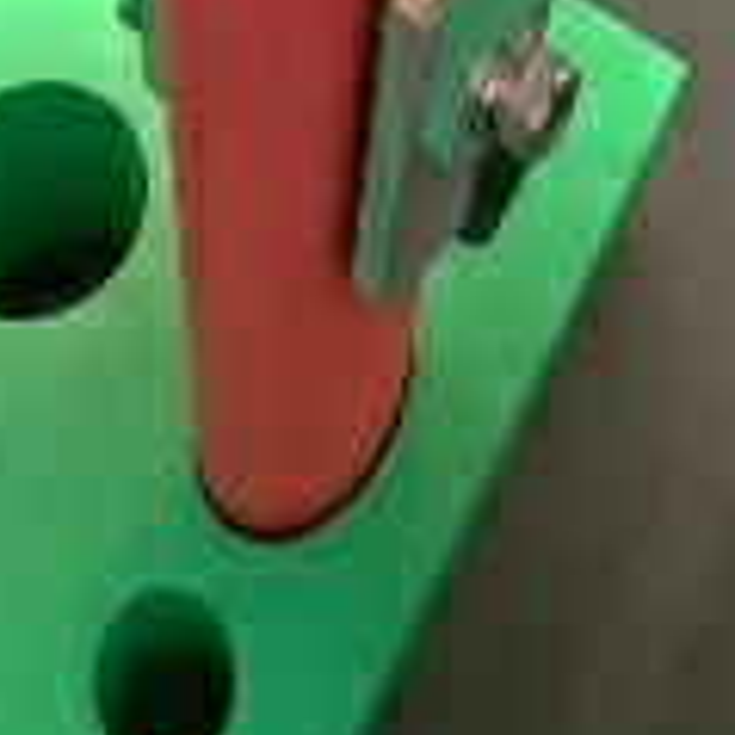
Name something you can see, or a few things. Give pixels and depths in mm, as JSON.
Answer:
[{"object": "red peg", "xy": [305, 126], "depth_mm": 126}]

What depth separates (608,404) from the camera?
0.897 feet

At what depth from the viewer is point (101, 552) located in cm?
18.8

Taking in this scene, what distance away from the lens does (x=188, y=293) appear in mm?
160

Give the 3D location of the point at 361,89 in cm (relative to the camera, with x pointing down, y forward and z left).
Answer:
(-2.7, 12.6, 0.1)

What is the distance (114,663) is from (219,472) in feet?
0.12

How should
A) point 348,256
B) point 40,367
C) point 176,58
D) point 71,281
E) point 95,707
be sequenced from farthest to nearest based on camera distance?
point 71,281
point 40,367
point 95,707
point 348,256
point 176,58

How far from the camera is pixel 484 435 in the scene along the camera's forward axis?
20.7cm

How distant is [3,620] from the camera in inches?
7.12

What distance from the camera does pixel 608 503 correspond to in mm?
262

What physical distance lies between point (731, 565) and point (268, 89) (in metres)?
0.18

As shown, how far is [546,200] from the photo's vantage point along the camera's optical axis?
23.3cm

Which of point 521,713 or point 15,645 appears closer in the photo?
point 15,645

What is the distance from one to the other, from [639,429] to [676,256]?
4.7 centimetres

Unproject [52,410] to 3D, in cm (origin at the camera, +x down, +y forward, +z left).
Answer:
(0.7, 19.9, 6.7)

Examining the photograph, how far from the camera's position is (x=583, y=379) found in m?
0.28

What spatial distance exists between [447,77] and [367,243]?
0.092 feet

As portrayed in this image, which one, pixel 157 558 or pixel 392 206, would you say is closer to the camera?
pixel 392 206
